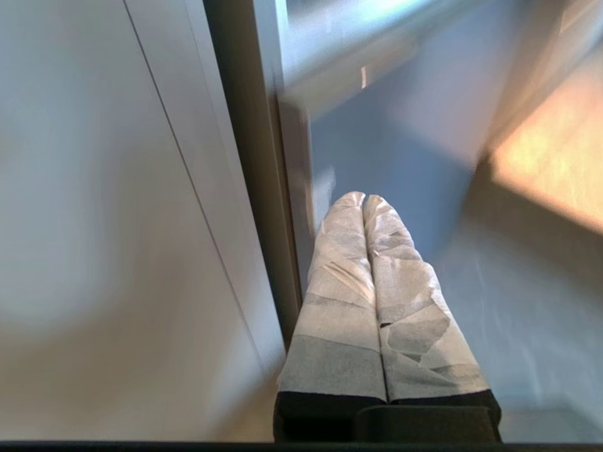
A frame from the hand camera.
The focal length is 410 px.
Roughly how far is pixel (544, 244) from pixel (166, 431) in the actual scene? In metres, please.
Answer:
1.129 m
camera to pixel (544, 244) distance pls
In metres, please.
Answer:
1.213 m from the camera.
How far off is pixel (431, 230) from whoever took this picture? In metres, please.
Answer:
Pixel (431, 230) sits about 1.014 m away.
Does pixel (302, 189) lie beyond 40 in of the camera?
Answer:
No.
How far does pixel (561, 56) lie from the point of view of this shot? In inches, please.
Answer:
The depth is 54.7 in.
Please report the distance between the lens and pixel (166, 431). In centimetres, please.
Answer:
It's roughly 72.4 cm from the lens.
